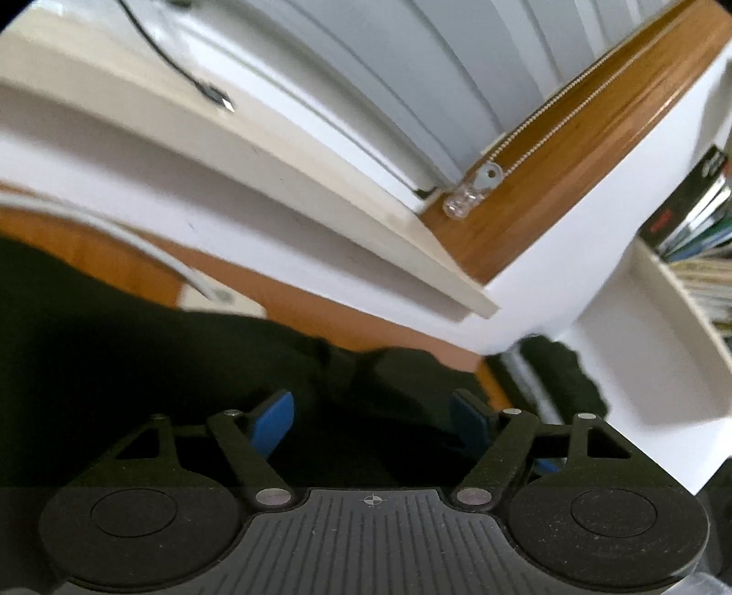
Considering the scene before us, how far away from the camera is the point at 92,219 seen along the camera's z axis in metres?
0.165

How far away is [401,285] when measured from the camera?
40.1 centimetres

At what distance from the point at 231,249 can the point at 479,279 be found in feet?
1.010

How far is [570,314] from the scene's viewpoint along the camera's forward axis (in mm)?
809

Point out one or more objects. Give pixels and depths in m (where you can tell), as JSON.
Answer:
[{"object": "wooden table", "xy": [320, 311], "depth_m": 0.341}, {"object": "dark garment", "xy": [136, 348]}]

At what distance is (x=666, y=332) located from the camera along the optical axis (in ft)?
2.305

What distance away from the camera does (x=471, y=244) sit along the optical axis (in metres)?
0.405

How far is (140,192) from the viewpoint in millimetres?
187

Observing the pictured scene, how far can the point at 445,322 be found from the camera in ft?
1.718

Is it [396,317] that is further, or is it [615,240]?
[615,240]

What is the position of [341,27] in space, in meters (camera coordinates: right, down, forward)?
(-0.027, -0.239, 0.213)

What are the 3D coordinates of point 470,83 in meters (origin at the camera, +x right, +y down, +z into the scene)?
(0.103, -0.247, 0.300)

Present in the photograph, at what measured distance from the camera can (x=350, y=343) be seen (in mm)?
346

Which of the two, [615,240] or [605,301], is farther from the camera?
[605,301]

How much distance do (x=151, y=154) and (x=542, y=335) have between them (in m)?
0.803

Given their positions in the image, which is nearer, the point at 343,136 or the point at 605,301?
the point at 343,136

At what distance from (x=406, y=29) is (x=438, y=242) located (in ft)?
0.853

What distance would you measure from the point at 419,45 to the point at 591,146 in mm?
242
